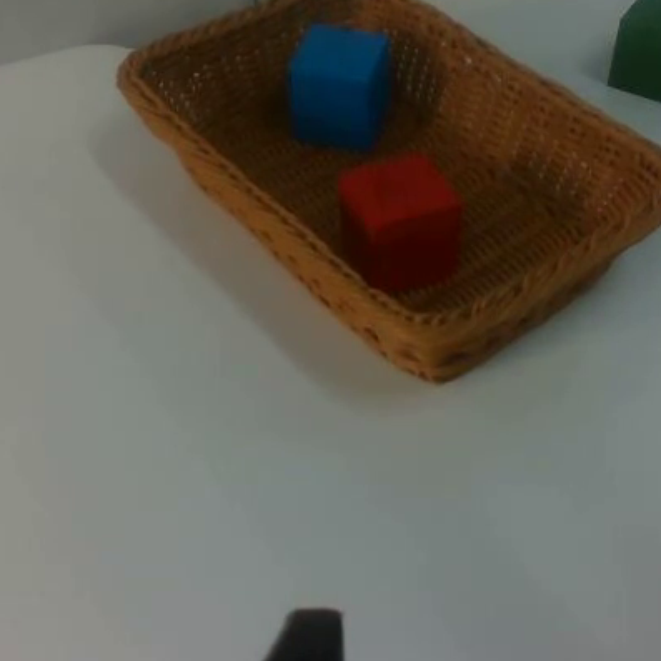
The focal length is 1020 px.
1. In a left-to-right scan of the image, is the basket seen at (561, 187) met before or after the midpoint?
after
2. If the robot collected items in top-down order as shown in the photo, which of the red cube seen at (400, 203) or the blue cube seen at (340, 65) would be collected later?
the red cube
